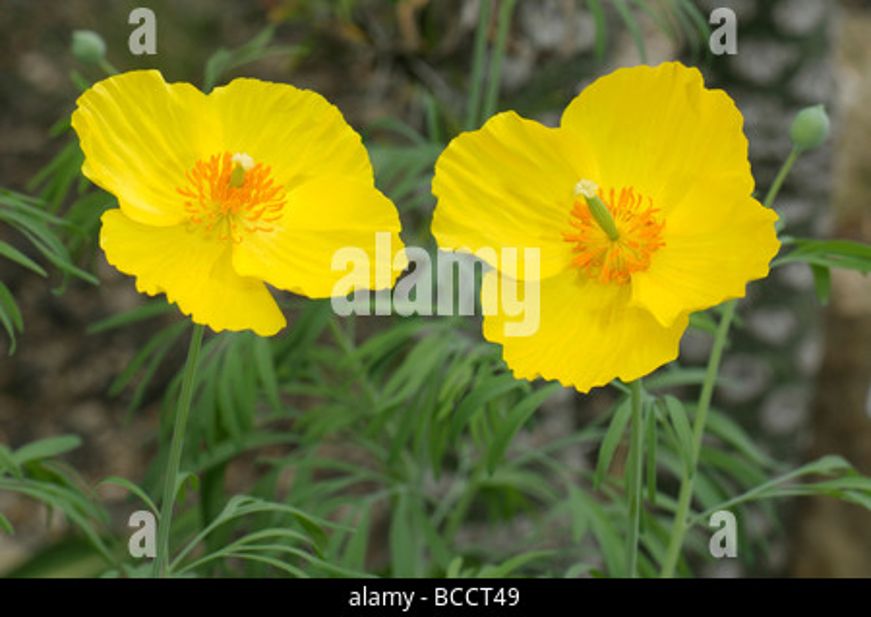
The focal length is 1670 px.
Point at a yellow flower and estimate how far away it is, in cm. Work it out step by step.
Location: (610, 221)
Endpoints: (482, 291), (746, 144)
Apparent size = sqrt((746 - 482)^2 + (291 - 144)^2) = 302 px
Actual size: about 6.0 cm
Depth = focal length * actual size / apparent size = 1670 * 6.0 / 302 = 33.2 cm
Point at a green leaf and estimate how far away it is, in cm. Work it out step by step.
Location: (651, 451)
Endpoints: (649, 399), (651, 503)
Apparent size = sqrt((651 - 649)^2 + (503 - 399)^2) = 104 px
Actual size: about 2.3 cm
Depth = focal length * actual size / apparent size = 1670 * 2.3 / 104 = 36.9 cm
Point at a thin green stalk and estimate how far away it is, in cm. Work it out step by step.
Location: (707, 395)
Endpoints: (664, 577), (796, 147)
Apparent size = sqrt((796 - 664)^2 + (577 - 147)^2) = 450 px
Actual size: about 10.4 cm
Depth = focal length * actual size / apparent size = 1670 * 10.4 / 450 = 38.6 cm
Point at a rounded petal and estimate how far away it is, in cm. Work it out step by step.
Location: (579, 333)
Endpoints: (484, 318), (676, 347)
Apparent size = sqrt((676 - 484)^2 + (347 - 318)^2) = 194 px
Actual size: about 3.8 cm
Depth = focal length * actual size / apparent size = 1670 * 3.8 / 194 = 32.7 cm
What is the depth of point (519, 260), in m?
0.332
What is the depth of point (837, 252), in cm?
37.9
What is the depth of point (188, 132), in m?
0.332
